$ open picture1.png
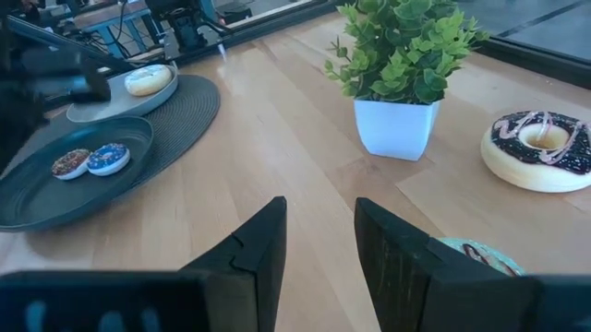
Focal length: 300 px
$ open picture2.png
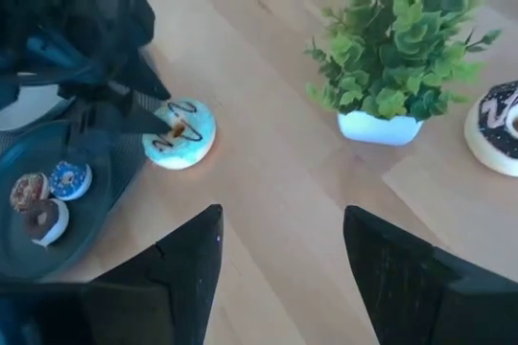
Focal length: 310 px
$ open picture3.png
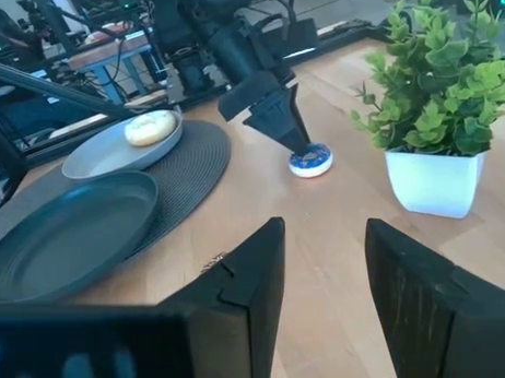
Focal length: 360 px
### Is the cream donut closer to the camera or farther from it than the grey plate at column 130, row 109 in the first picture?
closer

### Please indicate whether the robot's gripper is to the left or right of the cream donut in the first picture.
left

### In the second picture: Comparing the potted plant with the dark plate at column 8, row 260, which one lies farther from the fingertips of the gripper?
dark plate

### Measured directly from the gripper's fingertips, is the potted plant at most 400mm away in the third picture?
Yes.

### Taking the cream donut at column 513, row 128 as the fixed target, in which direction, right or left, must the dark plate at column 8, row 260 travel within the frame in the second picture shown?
right

